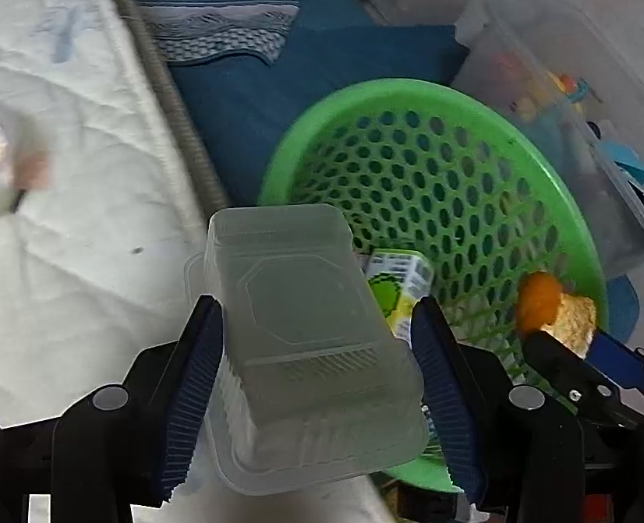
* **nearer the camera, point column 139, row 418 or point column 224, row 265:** point column 139, row 418
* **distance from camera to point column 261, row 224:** 168 mm
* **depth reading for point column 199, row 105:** 624 mm
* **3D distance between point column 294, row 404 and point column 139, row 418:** 44 mm
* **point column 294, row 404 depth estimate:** 113 mm
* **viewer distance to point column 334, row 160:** 347 mm
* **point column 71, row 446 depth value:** 66 mm
